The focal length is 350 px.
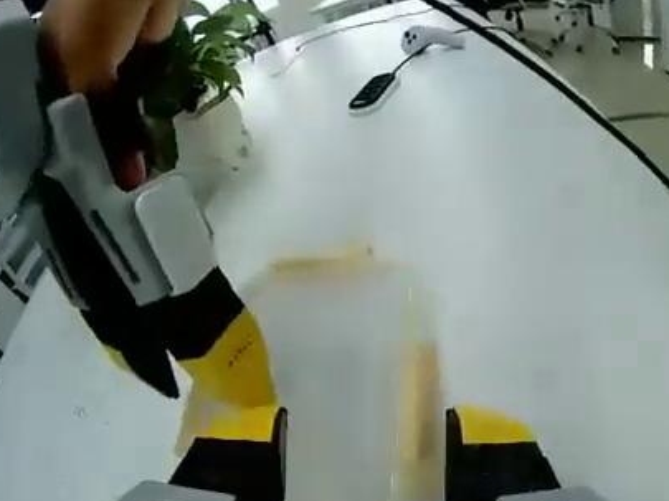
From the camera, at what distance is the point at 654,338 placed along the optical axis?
140 millimetres

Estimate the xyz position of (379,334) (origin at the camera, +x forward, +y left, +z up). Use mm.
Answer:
(232, -30, -57)

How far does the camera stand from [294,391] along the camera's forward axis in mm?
227

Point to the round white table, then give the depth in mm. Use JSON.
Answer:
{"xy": [555, 219], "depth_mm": 231}

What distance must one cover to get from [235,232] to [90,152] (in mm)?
321

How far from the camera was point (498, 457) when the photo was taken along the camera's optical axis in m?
0.071

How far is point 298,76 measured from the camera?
2.554ft

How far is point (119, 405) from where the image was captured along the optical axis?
281 millimetres

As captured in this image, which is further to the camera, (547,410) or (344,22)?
(344,22)

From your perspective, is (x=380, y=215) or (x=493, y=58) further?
(x=493, y=58)

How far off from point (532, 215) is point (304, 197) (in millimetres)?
236

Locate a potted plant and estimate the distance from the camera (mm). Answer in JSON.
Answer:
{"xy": [200, 53], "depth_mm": 429}

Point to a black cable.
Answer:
(588, 103)

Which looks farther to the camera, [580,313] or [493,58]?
[493,58]

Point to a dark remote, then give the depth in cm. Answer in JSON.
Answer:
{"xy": [374, 91], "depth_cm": 48.8}

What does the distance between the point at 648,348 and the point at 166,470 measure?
13.85 inches

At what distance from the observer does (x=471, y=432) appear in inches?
3.32

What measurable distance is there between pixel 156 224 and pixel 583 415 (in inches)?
8.41

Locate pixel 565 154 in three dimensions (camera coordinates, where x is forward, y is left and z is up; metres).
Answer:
(0.270, -0.218, 0.092)

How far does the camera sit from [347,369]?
0.224m

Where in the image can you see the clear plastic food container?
(341, 417)

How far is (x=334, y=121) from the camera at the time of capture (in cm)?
49.7
